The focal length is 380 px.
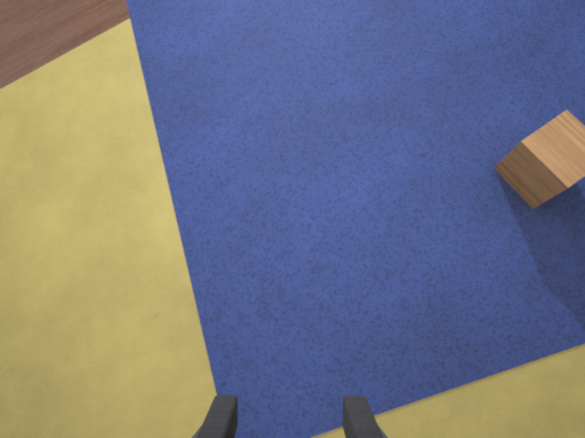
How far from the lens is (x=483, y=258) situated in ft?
0.725

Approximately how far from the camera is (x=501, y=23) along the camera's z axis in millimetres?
270

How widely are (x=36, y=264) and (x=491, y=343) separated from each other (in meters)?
0.273

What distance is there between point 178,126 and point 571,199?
254 millimetres

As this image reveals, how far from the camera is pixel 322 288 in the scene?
221 millimetres

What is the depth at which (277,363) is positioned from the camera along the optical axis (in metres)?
0.210

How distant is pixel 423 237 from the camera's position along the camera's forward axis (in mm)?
227

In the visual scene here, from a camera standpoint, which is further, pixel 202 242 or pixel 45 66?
pixel 45 66

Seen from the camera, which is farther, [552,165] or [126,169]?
[126,169]

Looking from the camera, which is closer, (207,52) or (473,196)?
(473,196)

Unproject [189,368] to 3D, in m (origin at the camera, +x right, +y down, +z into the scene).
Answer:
(-0.058, 0.084, 0.213)

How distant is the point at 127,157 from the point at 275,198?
10.5 cm

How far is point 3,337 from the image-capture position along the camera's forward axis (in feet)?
0.735

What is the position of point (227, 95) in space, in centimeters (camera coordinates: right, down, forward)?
(-4.6, -8.7, 26.5)

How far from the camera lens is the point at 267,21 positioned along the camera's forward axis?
0.283 metres

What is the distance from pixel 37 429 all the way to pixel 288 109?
24.1 centimetres

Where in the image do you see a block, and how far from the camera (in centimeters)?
(547, 160), 20.1 centimeters

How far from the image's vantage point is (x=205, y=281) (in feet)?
0.743
